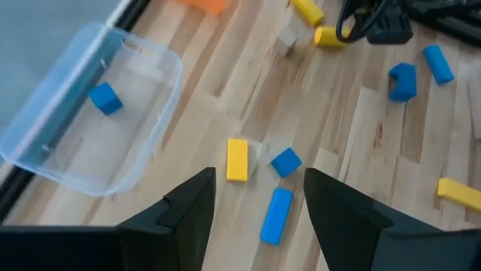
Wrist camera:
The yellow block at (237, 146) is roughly 3 centimetres across.
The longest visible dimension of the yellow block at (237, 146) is 6 centimetres.
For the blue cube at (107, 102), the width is 3 centimetres.
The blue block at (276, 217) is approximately 3 centimetres in width.
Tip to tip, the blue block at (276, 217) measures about 8 centimetres.
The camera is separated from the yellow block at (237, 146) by 36 centimetres.
